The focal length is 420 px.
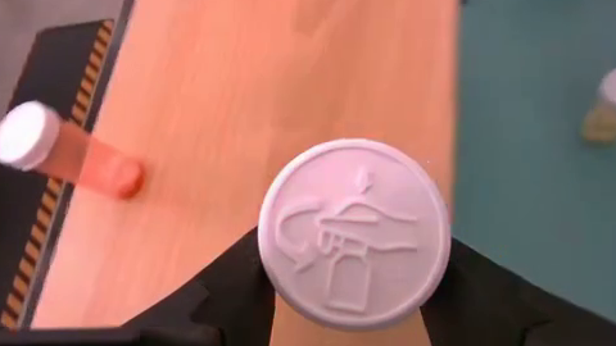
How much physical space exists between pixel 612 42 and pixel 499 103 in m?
0.090

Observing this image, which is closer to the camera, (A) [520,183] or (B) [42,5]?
(A) [520,183]

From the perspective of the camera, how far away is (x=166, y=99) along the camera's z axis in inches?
8.91

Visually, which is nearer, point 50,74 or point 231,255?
point 231,255

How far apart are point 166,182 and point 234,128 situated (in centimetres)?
4.4

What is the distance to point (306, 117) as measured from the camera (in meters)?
0.193

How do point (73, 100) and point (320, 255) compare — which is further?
point (73, 100)

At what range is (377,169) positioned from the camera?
0.274 ft

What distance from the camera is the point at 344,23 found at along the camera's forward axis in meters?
0.203

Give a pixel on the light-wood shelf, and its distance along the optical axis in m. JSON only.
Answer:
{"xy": [279, 53], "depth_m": 0.211}

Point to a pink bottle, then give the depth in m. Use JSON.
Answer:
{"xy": [67, 158], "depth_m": 0.171}

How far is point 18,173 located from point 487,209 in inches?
74.27

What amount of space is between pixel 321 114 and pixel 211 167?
5.9 cm

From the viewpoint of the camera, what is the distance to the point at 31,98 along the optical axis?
6.187ft

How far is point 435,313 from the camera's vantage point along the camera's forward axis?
9.0 cm

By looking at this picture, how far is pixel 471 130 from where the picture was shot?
0.315 metres

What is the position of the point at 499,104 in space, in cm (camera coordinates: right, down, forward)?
(14.6, -5.2, 31.5)

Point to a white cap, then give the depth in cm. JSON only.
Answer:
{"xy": [354, 249], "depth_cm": 8.1}

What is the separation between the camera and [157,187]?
20.9 cm

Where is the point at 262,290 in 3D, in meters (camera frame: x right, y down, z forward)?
(-0.009, 0.024, 0.084)
